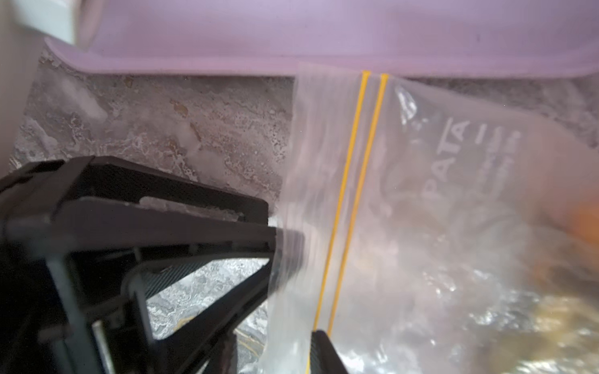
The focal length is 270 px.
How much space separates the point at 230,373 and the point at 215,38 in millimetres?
133

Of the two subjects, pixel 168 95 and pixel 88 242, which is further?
pixel 168 95

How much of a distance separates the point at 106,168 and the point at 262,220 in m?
0.074

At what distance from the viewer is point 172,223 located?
74mm

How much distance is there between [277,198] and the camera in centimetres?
14.8

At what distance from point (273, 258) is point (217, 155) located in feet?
0.230

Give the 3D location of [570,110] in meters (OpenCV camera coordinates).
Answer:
(0.110, -0.029, 0.126)

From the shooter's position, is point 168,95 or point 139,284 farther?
point 168,95

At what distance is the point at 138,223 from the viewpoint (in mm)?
68

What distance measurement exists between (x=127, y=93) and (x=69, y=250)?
0.119m

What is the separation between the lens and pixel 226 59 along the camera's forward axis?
132 mm

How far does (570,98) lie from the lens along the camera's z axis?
0.125 m

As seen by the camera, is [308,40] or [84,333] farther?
[308,40]

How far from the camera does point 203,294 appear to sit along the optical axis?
168 millimetres

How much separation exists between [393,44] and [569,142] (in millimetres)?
83

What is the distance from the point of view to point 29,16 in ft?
0.196

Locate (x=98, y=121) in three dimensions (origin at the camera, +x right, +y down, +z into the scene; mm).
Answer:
(-120, -37, 150)

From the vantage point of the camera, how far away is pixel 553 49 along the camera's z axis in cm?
11.9

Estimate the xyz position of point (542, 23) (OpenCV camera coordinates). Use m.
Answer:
(0.093, -0.059, 0.117)

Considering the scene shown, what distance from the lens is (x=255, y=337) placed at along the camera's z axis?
0.170m

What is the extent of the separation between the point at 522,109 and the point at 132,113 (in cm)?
19.1

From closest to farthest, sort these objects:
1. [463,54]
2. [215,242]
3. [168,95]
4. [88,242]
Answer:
1. [88,242]
2. [215,242]
3. [463,54]
4. [168,95]

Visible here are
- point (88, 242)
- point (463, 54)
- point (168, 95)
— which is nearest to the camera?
point (88, 242)
